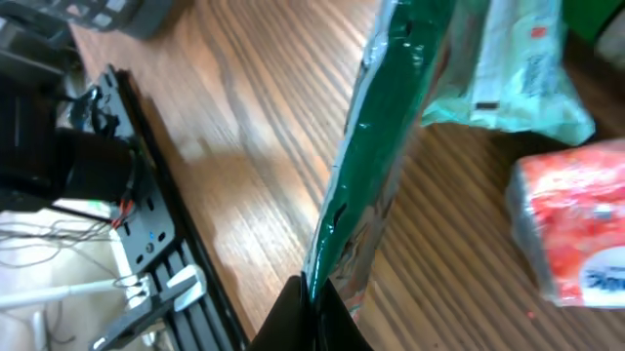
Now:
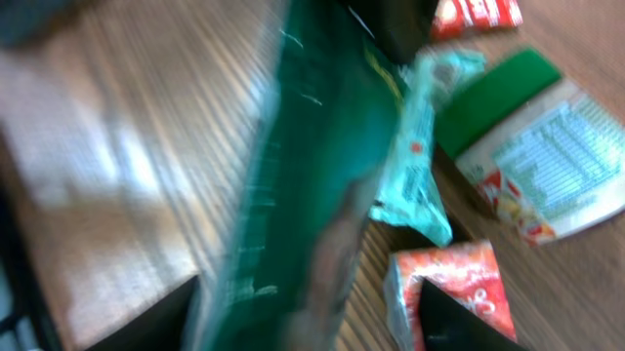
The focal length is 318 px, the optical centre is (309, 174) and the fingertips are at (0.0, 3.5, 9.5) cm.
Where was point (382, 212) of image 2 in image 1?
[497, 117]
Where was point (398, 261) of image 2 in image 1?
[523, 166]
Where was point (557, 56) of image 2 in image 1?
out of view
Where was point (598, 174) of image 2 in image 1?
out of view
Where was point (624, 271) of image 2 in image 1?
out of view
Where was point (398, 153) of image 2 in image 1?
[514, 43]
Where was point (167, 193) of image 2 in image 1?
[279, 134]
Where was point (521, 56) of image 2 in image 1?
out of view
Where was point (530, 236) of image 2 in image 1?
out of view
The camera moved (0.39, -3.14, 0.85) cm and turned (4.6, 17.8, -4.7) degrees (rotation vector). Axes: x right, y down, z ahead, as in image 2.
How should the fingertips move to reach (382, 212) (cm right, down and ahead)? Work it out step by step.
Match in image 1: (497, 117)
Lens distortion: small
With the camera's turn undone = (497, 117) rotated by (-4.6, -17.8, 4.7) degrees = (383, 158)
Disparity in y = 158 - 212 = -54 px
Pixels from centre = 158 - 174 = -16 px
Depth = (focal length · move down - pixels from centre · move ahead) / disparity = (318 · (-3.14) - (-16) · 0.85) / (-54) = (-998.52 - (-13.6)) / (-54) = -984.92 / (-54) = 18.2 cm
Right of the camera = (x - centre x) · depth / focal length = (382 - 309) · 18.2 / 318 = 4.2 cm
Down from the camera = (y - centre y) · depth / focal length = (212 - 174) · 18.2 / 318 = 2.2 cm
From the fingertips = (right, down, depth) - fingertips = (4.2, 2.2, 18.2) - (0.0, 3.5, 9.5) = (4.2, -1.3, 8.7) cm
Would the fingertips close on that exact spot? no
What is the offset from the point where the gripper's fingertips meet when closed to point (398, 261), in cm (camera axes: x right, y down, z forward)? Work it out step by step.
Match in image 1: (523, 166)
Lens distortion: small
With the camera's turn undone = (523, 166) rotated by (-4.6, -17.8, 4.7) degrees = (400, 203)
Disparity in y = 203 - 261 = -58 px
Pixels from centre = 203 - 174 = 29 px
Depth = (focal length · move down - pixels from centre · move ahead) / disparity = (318 · (-3.14) - 29 · 0.85) / (-58) = (-998.52 - 24.65) / (-58) = -1023.17 / (-58) = 17.6 cm
Right of the camera = (x - centre x) · depth / focal length = (398 - 309) · 17.6 / 318 = 4.9 cm
Down from the camera = (y - centre y) · depth / focal length = (261 - 174) · 17.6 / 318 = 4.8 cm
From the fingertips = (right, down, depth) - fingertips = (4.9, 4.8, 17.6) - (0.0, 3.5, 9.5) = (4.9, 1.3, 8.1) cm
Would the fingertips close on that exact spot? no
